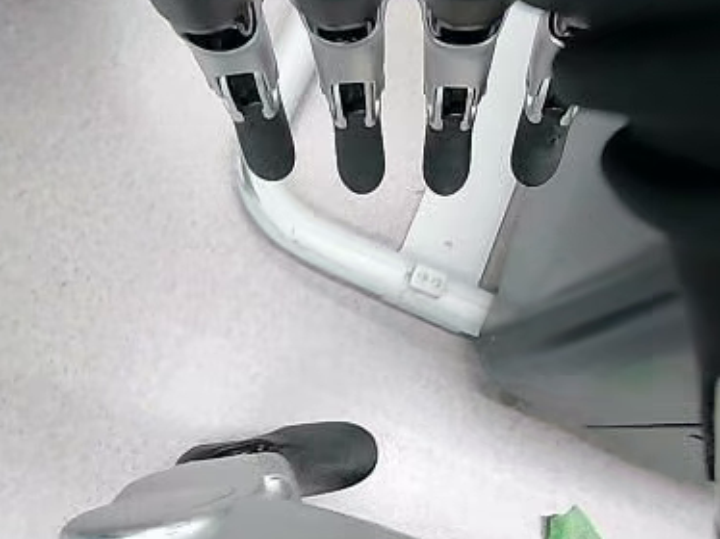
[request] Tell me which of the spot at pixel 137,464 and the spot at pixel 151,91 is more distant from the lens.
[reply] the spot at pixel 151,91
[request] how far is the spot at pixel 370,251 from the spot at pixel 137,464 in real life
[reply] 0.300 m
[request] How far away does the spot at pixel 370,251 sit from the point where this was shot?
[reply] 0.617 m
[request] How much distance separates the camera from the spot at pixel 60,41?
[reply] 0.669 m
